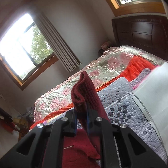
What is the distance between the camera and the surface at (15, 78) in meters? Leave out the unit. 1.58
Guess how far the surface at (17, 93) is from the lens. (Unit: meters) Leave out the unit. 1.75
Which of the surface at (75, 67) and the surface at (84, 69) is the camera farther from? surface at (75, 67)
